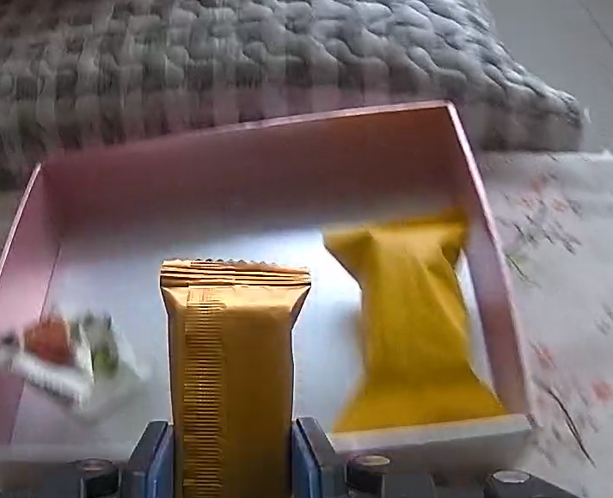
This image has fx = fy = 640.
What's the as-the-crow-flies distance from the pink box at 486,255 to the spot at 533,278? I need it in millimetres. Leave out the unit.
50
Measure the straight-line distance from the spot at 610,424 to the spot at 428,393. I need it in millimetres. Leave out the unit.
96
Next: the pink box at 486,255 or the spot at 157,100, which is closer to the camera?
pink box at 486,255
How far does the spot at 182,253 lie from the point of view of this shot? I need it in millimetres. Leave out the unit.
358
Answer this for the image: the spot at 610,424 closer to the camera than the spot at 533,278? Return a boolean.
true
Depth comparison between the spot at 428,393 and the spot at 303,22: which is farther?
spot at 303,22
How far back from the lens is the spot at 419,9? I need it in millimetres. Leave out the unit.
391
